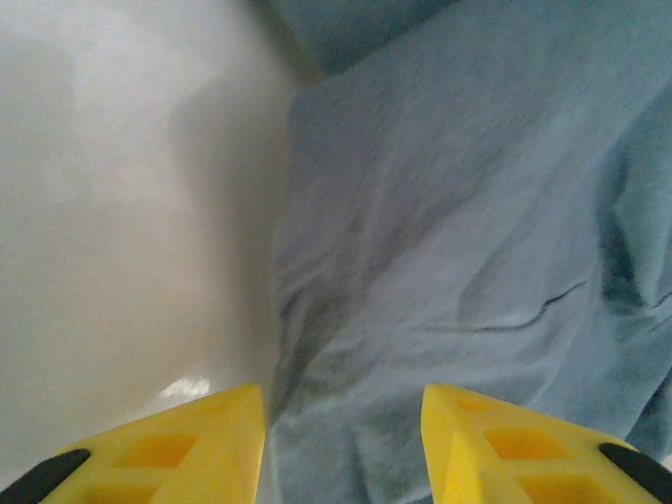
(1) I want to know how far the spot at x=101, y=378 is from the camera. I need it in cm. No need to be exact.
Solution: 8 cm
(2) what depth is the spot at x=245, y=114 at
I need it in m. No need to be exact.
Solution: 0.09 m
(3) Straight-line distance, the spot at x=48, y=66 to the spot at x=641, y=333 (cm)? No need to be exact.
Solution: 26 cm
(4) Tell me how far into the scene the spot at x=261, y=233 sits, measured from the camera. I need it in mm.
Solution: 99 mm
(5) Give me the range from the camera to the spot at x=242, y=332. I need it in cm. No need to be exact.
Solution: 10 cm
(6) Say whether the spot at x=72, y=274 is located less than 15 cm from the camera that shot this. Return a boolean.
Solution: true
